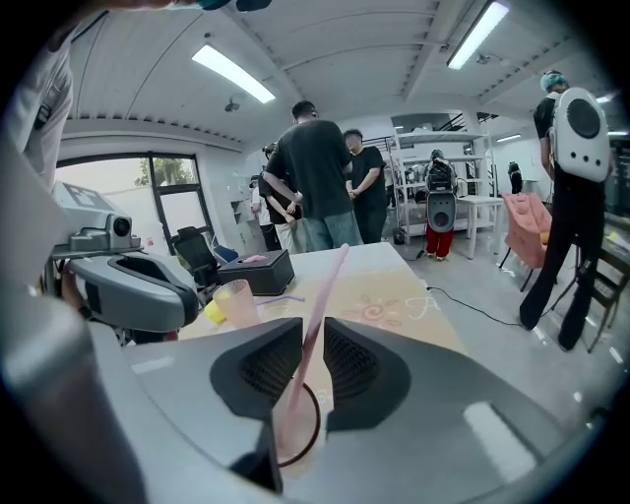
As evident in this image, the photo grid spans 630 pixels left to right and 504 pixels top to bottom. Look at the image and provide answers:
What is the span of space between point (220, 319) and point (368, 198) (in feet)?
5.195

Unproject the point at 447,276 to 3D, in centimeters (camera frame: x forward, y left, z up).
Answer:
(136.4, -153.6, -31.6)

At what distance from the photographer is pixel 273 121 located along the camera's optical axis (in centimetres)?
261.3

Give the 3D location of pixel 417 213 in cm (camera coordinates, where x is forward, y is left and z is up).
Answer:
(252.6, -203.0, 69.2)

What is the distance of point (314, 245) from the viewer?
3.602ft

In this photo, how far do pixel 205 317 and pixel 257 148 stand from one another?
4.108m

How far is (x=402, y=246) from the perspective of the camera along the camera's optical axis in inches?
92.31

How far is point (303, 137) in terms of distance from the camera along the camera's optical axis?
0.823 m

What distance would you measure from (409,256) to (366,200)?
3.838ft

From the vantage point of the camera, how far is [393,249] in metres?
0.522

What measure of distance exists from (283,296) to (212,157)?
3.614 metres

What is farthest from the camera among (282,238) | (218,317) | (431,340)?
(282,238)

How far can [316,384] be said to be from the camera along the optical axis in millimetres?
167

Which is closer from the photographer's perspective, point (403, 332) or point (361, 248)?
point (403, 332)

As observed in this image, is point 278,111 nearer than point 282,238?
No

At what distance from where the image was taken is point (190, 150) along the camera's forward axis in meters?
2.096

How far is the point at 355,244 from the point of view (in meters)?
1.033

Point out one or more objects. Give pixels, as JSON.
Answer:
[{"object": "straw", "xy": [330, 286]}]
